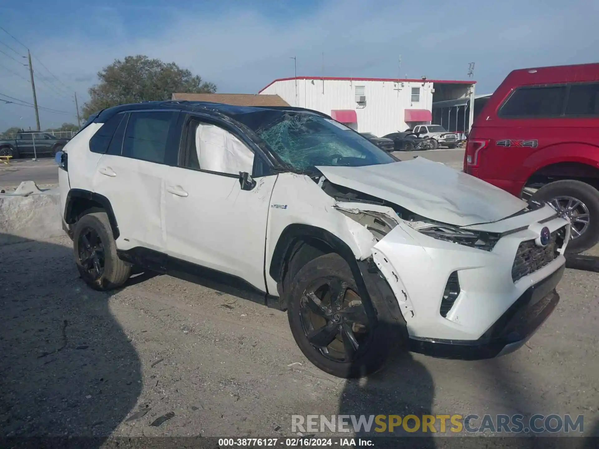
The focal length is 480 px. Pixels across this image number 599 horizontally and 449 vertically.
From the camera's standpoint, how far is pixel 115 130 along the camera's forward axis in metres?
4.76

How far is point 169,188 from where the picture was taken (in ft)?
13.3

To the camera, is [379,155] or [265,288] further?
[379,155]

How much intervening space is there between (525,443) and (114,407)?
2408mm

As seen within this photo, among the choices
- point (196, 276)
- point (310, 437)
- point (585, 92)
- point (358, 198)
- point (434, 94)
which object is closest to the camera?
point (310, 437)

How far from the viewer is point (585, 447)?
257 cm

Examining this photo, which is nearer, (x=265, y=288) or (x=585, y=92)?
(x=265, y=288)

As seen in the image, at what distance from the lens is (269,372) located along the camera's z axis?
3359 millimetres

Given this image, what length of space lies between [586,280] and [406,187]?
2868 millimetres

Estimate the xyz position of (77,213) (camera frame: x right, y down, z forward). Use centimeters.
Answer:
(-239, -12, 516)

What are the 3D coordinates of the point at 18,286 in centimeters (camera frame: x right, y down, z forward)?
(-307, 67, 525)

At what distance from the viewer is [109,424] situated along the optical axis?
111 inches

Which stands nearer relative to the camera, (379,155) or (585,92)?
(379,155)

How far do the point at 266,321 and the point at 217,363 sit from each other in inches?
30.7

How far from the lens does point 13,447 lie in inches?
103

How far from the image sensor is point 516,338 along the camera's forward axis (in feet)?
9.14

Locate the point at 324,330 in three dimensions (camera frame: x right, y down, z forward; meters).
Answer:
(0.17, 0.71, 3.20)

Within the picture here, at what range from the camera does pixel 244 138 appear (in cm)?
373

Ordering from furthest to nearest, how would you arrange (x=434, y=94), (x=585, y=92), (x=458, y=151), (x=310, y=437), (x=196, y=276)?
(x=434, y=94)
(x=458, y=151)
(x=585, y=92)
(x=196, y=276)
(x=310, y=437)

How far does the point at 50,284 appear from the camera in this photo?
5.27 meters

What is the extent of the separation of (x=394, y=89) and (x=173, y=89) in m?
24.1

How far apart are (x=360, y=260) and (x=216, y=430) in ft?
4.23

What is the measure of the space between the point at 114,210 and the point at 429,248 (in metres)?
3.11
